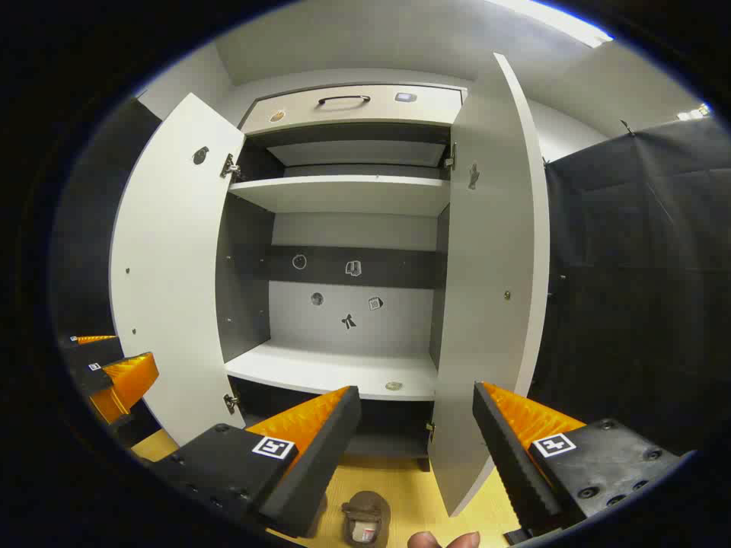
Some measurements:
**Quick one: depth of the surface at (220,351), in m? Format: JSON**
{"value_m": 0.457}

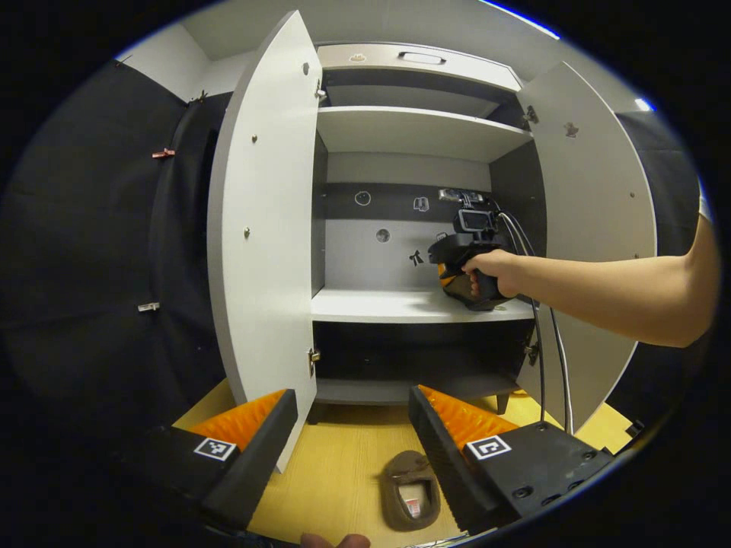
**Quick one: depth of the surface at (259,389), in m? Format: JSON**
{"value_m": 0.198}

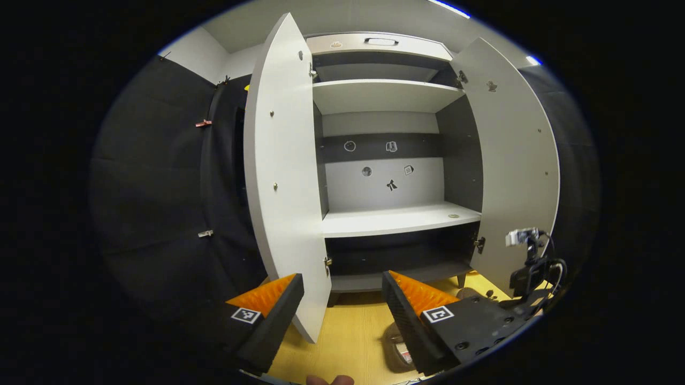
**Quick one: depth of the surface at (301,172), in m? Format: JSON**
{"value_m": 0.290}

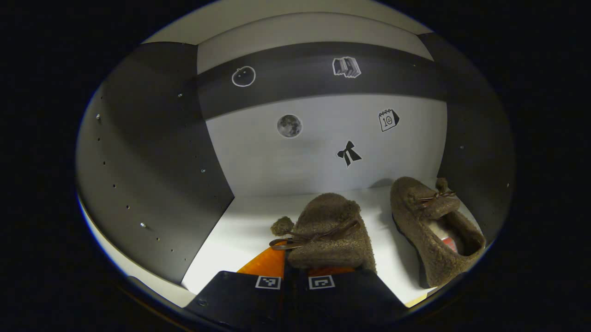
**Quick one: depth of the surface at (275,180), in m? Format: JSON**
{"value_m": 0.284}

